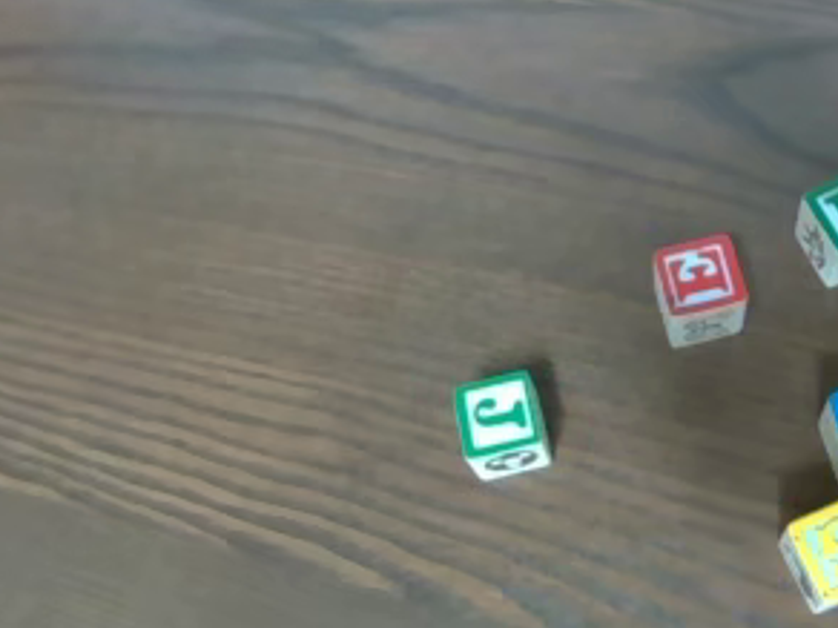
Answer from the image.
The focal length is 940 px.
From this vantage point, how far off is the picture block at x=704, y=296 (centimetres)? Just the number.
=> 35
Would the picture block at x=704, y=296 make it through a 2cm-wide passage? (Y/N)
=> N
